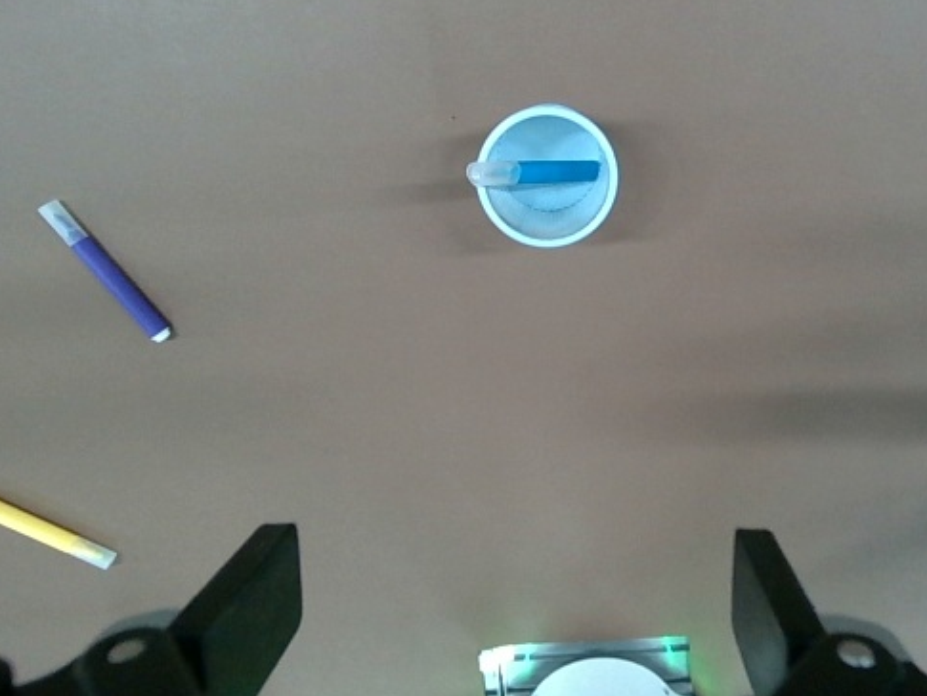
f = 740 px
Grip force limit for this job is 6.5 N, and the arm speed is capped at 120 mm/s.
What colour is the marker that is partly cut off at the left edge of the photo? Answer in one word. Yellow
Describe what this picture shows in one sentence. A view from above a plain brownish surface shows a round cup with a marker in it, two more markers lying to the left, and dark gripper fingers at the bottom.
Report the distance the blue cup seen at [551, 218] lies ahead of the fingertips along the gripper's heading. 15.0 inches
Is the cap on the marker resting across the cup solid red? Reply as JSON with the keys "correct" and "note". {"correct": false, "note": "The cap is clear, not solid red."}
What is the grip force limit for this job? 6.5 N
